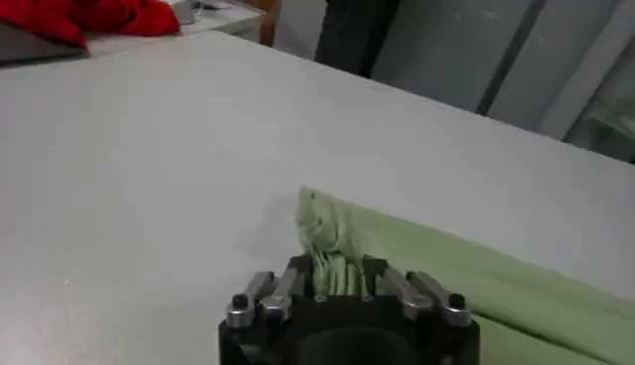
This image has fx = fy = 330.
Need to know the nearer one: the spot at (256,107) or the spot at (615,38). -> the spot at (256,107)
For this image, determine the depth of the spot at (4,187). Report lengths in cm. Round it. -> 24 cm
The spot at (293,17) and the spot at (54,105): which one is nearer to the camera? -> the spot at (54,105)
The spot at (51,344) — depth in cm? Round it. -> 17 cm
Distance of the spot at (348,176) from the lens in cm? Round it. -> 35 cm
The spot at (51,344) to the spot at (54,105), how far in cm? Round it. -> 28 cm
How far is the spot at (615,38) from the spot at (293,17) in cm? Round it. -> 143 cm
